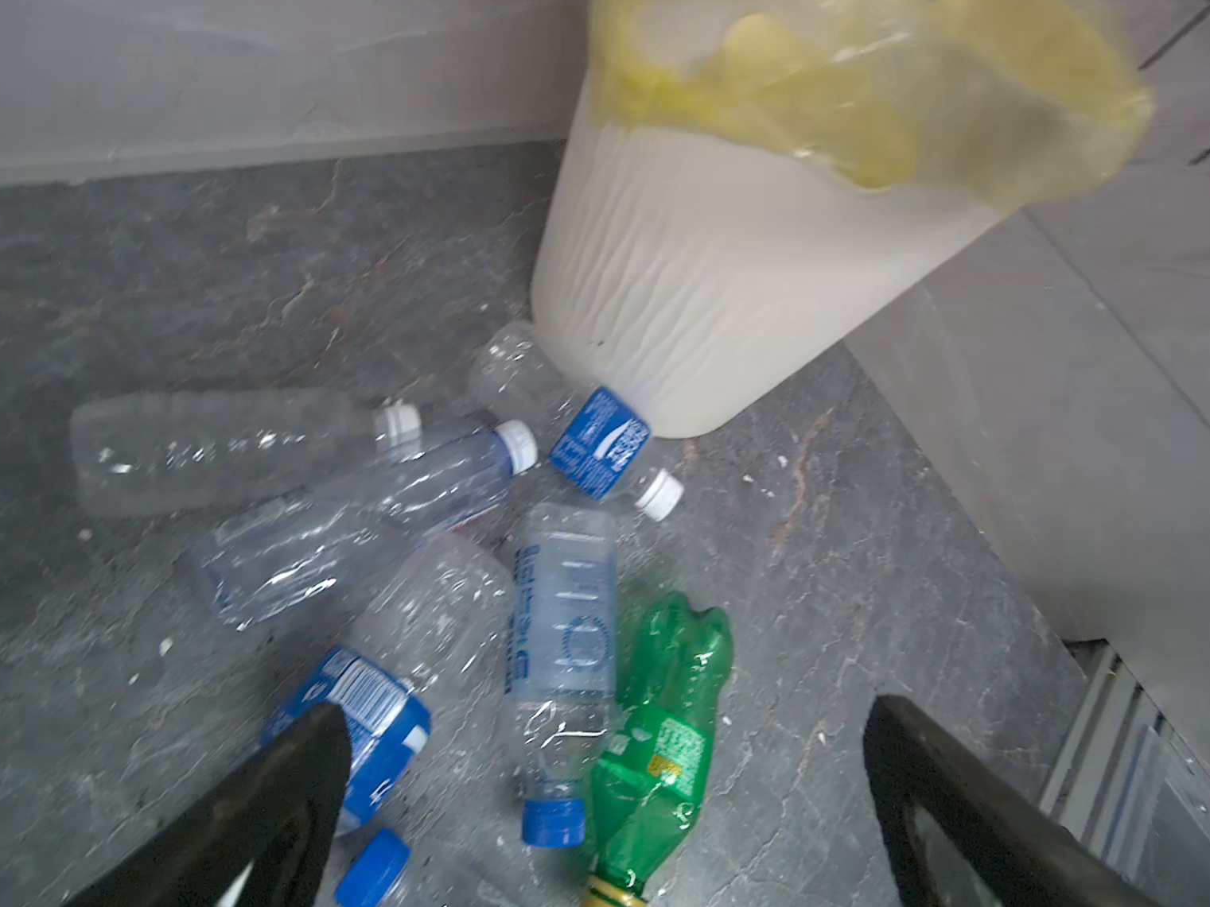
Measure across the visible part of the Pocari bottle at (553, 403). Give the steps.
True span ≈ 16.1 cm
Endpoints: (486, 345), (673, 507)
Apparent span = sqrt((673 - 486)^2 + (507 - 345)^2) = 247 px
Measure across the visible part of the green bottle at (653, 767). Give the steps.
True span ≈ 5.8 cm
Endpoints: (600, 755), (706, 780)
Apparent span = sqrt((706 - 600)^2 + (780 - 755)^2) = 109 px
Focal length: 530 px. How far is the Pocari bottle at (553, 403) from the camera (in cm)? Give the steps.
Depth = focal length * true span / apparent span = 530 * 16.1 / 247 = 34.5 cm
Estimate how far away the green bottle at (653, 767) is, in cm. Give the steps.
Depth = focal length * true span / apparent span = 530 * 5.8 / 109 = 28.2 cm
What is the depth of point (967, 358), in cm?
56.5
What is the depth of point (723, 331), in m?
0.319
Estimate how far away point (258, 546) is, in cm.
25.7
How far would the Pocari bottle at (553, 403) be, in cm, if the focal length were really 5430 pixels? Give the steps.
Depth = focal length * true span / apparent span = 5430 * 16.1 / 247 = 353.9 cm
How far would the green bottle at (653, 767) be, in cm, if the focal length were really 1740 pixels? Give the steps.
Depth = focal length * true span / apparent span = 1740 * 5.8 / 109 = 92.6 cm
